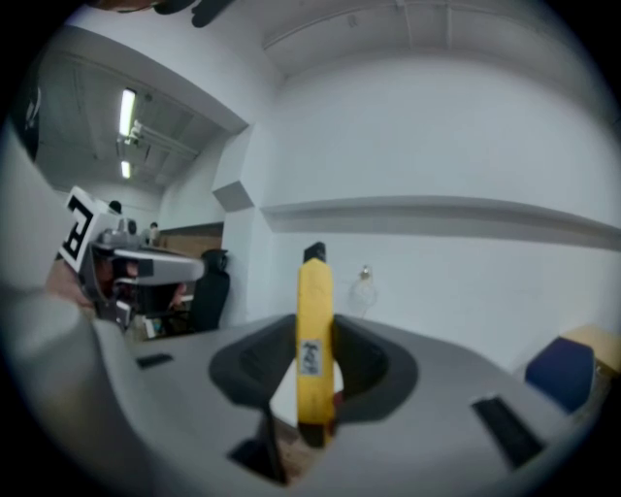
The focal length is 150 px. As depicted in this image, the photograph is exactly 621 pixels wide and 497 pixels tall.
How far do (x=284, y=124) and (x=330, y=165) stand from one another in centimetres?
62.8

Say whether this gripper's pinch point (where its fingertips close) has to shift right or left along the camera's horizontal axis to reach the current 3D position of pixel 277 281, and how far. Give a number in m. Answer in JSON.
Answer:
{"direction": "left", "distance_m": 0.251}

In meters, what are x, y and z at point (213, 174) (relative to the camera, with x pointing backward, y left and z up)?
(-1.439, 1.188, 0.835)

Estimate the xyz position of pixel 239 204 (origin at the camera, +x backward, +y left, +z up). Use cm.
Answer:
(-93.6, 52.1, 28.0)

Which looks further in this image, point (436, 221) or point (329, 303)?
point (436, 221)

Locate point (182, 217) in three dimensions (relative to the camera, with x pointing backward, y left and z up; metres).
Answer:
(-1.836, 2.076, 0.418)

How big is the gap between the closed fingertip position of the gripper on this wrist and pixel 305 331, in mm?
16

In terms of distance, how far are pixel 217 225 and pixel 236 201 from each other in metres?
0.661

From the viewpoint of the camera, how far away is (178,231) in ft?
7.127

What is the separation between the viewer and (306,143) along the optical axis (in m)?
0.798

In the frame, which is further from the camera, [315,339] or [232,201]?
[232,201]

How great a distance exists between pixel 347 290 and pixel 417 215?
1.754 feet

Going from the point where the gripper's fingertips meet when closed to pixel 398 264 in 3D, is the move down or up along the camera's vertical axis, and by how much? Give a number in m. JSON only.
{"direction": "down", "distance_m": 0.048}

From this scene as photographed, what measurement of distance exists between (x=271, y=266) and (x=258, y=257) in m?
0.130

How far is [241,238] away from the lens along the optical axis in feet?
3.038

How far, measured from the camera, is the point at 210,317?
74.1 centimetres

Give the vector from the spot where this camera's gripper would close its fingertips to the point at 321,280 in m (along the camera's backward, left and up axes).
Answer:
(-0.011, -0.014, 0.024)

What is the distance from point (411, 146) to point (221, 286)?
49.77 inches

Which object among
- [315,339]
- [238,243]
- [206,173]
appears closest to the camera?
[315,339]

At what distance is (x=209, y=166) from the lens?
1.569 metres

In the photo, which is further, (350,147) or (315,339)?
(350,147)

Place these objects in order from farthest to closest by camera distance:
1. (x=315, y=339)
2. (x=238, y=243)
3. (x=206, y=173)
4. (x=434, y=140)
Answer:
1. (x=206, y=173)
2. (x=238, y=243)
3. (x=434, y=140)
4. (x=315, y=339)

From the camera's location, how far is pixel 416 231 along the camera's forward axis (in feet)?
2.064

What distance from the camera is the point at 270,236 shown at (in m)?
1.016

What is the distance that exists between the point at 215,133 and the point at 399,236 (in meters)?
2.863

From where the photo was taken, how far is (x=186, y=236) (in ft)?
6.434

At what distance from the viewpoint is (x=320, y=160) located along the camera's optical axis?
2.411 ft
